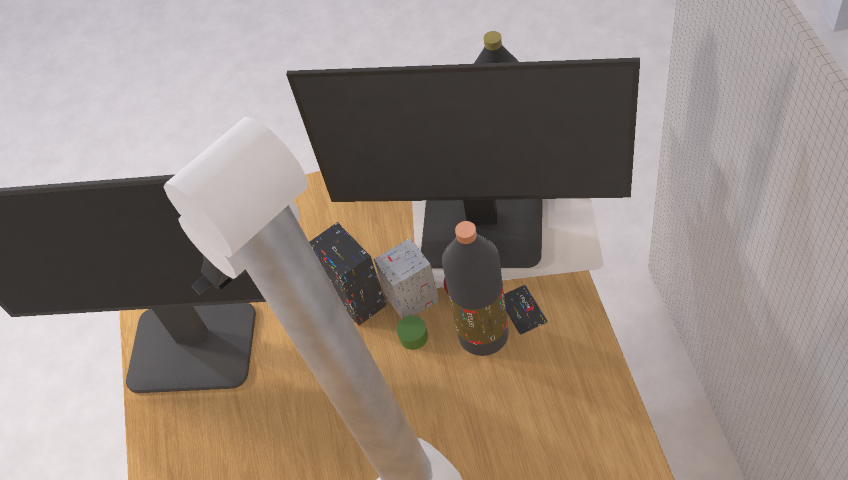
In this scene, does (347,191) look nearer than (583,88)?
No

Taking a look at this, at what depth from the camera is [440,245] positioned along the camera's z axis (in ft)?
5.737

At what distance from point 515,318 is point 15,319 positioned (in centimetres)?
169.3

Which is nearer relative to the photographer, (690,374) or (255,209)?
(255,209)

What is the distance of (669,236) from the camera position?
7.368 ft

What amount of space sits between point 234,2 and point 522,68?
2.203 metres

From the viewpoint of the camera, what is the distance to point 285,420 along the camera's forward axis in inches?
63.05

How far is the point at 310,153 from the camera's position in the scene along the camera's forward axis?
9.568 ft

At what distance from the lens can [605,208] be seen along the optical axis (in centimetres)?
265.3

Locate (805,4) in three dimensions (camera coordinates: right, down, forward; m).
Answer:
(1.196, -0.739, 2.992)

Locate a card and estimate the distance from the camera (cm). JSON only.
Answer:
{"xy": [523, 310], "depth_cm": 165.9}

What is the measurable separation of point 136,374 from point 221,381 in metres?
0.160

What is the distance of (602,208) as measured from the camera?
2.654 meters

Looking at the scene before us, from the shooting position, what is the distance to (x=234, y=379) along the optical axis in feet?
5.406

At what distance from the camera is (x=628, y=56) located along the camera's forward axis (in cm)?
296.7

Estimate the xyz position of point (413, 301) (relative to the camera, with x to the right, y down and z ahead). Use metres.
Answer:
(-0.018, 0.106, 1.648)

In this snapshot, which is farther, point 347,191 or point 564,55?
point 564,55

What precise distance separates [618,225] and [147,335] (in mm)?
1380
